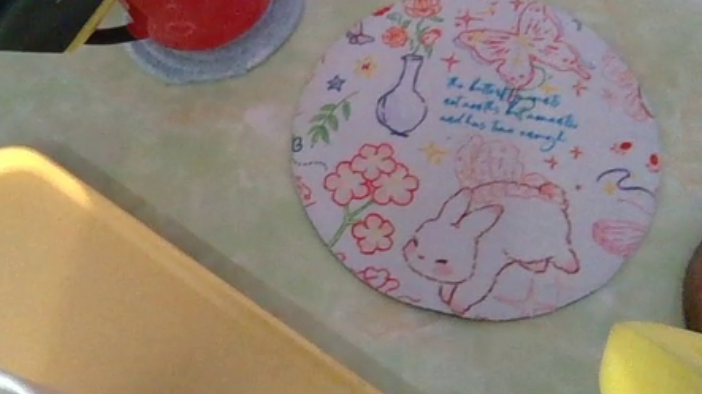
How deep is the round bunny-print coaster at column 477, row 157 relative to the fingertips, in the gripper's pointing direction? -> Approximately 0.189 meters.
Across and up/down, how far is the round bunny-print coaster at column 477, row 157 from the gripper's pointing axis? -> It's 0.090 meters to the right and 0.068 meters down.
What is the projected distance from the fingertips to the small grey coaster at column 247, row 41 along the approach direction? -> Close to 0.263 meters.
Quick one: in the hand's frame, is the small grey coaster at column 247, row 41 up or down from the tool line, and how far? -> The up/down offset of the small grey coaster at column 247, row 41 from the tool axis, in the tool frame, is 0.034 meters down.
